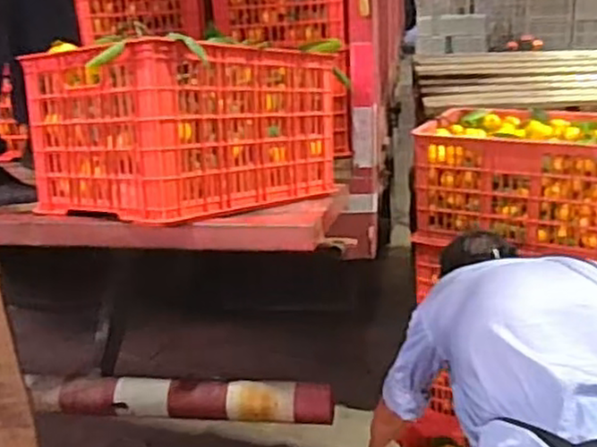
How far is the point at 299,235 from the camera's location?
41.00 inches

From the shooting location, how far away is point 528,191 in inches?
62.09

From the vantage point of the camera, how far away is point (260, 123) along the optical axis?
3.902ft

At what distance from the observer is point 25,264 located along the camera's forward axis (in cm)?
228.5

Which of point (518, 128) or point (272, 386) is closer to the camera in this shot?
point (518, 128)

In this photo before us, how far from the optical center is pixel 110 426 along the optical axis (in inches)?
95.20

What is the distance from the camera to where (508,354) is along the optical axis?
1.003 meters

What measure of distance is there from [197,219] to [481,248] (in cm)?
64.5

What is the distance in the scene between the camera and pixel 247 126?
1157 mm

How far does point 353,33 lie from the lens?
1553 millimetres

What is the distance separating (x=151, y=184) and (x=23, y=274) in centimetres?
146.7

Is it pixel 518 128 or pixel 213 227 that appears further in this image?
pixel 518 128

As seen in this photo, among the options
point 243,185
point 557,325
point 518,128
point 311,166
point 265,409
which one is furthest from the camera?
point 265,409

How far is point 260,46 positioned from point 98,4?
70.9 cm

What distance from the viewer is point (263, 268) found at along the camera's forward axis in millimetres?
2491

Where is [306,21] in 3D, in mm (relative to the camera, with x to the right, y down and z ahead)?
(19, -476, 1642)

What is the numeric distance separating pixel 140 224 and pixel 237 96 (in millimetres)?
263

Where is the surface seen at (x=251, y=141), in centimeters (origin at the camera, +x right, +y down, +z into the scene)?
(-8.0, -13.7, 116.8)

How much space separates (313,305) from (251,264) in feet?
0.966

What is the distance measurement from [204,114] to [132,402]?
1.152m

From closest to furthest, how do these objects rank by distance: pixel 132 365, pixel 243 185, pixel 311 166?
pixel 243 185, pixel 311 166, pixel 132 365

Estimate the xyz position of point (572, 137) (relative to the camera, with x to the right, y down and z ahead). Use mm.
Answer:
(612, -193, 1578)

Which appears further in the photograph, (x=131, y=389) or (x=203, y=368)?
(x=203, y=368)
